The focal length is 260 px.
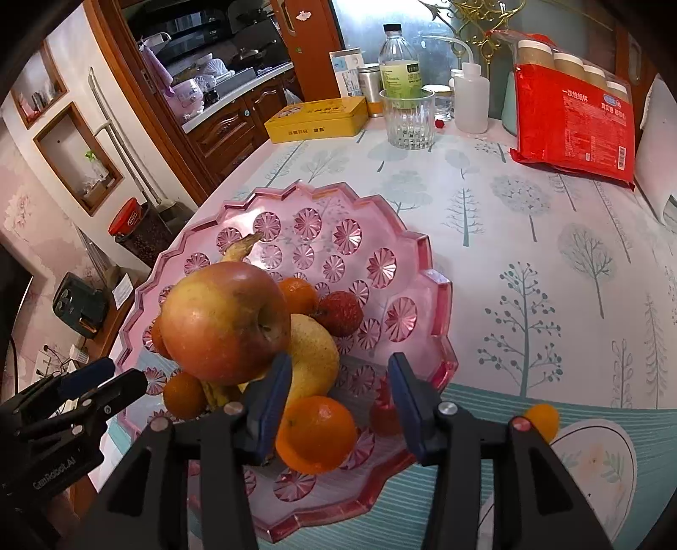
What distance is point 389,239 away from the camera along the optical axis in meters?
0.18

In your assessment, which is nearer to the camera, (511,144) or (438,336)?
(438,336)

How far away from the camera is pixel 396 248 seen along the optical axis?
172 millimetres

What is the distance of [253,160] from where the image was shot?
426 mm

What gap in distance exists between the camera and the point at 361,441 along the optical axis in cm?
12.7

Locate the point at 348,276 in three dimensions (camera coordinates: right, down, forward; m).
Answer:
(0.007, -0.012, 0.209)

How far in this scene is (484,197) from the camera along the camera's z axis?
25.7cm

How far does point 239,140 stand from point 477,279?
4.662ft

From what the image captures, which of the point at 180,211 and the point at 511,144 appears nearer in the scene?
the point at 511,144

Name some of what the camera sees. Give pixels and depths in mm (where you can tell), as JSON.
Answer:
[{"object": "small tangerine", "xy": [541, 418], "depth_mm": 118}, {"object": "pink glass fruit plate", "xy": [321, 211]}, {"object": "red lychee-like fruit", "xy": [340, 313], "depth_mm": 179}, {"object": "large apple", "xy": [224, 319], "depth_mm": 97}, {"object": "white dish", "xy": [593, 456]}, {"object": "red package", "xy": [577, 126]}]

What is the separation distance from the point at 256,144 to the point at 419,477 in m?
1.60

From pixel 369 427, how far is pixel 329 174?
318mm

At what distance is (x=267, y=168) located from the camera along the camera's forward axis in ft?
1.29

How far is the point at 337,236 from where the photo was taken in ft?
0.70

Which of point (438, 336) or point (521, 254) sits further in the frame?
point (521, 254)

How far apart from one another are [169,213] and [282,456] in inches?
55.42

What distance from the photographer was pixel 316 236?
0.23 m

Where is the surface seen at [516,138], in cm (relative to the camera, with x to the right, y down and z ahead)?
(31.3, -27.2, 31.9)
